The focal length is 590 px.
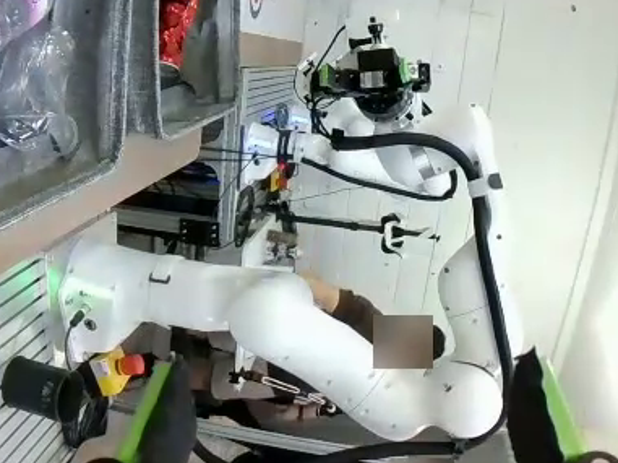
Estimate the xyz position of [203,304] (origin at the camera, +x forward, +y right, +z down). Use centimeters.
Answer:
(88.9, -16.1, 11.2)

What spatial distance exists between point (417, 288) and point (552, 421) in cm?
380.6

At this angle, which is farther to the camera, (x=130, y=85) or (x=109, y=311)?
(x=109, y=311)

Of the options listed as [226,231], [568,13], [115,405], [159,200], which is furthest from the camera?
[568,13]

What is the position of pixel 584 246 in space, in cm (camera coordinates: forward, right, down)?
(361.6, 182.5, 10.4)

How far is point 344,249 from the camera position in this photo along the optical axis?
12.511 ft

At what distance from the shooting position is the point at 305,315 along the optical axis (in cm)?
84.9

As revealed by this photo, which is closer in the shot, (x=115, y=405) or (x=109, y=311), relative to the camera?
(x=109, y=311)

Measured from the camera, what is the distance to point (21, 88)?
1.409ft

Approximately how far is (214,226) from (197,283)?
1.152 m

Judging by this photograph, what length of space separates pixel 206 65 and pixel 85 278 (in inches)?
15.19

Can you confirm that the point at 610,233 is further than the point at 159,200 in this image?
Yes

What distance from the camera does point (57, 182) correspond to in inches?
19.88

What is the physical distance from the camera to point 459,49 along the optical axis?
341.2cm

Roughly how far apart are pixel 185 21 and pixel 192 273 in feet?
1.250

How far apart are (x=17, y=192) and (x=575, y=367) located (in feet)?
12.371

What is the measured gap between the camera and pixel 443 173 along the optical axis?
91.0cm

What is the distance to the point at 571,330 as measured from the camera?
369.8cm

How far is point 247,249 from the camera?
212.5cm

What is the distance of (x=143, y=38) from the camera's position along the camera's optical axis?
621 mm

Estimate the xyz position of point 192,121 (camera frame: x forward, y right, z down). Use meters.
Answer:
(0.774, -0.157, -0.148)

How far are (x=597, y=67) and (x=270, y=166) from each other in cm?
238.8

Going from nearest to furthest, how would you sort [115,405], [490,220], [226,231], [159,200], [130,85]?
[130,85] → [490,220] → [115,405] → [226,231] → [159,200]
